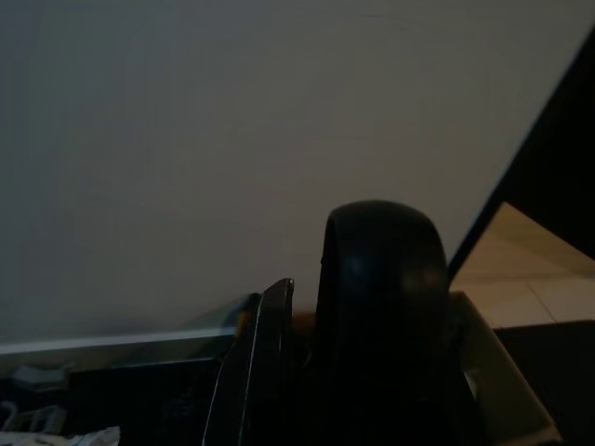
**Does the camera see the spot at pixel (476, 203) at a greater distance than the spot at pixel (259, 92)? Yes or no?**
Yes.

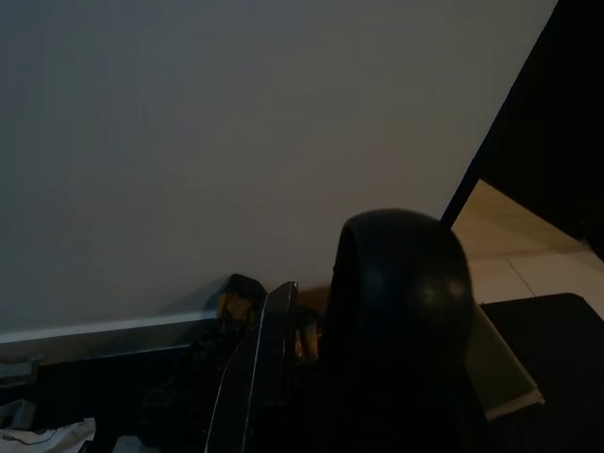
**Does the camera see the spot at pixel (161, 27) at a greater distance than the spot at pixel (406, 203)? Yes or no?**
No.

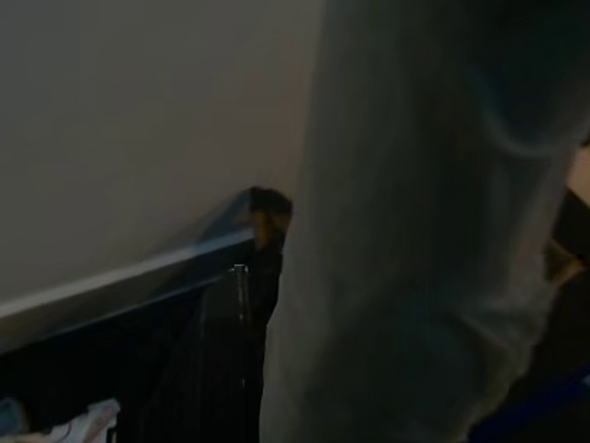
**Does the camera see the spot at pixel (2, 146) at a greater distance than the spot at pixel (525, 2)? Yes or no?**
Yes.

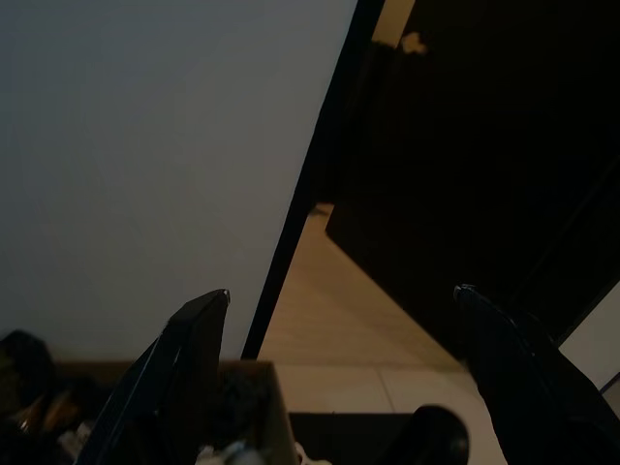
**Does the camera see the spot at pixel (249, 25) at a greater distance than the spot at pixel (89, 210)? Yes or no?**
No.

